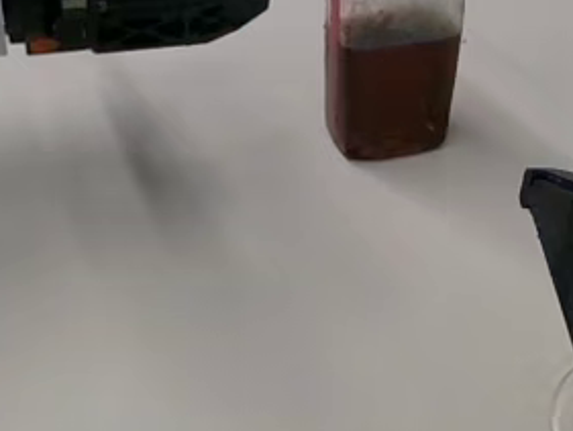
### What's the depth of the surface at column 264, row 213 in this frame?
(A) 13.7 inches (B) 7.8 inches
A

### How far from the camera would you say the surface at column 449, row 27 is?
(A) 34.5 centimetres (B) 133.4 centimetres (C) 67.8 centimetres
A

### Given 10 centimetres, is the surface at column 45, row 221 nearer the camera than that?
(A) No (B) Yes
A

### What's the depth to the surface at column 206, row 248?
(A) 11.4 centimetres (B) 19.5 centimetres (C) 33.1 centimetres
C

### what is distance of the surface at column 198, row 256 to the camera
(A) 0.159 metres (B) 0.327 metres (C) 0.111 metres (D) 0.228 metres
B

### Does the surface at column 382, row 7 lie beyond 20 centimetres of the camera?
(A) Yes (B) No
A

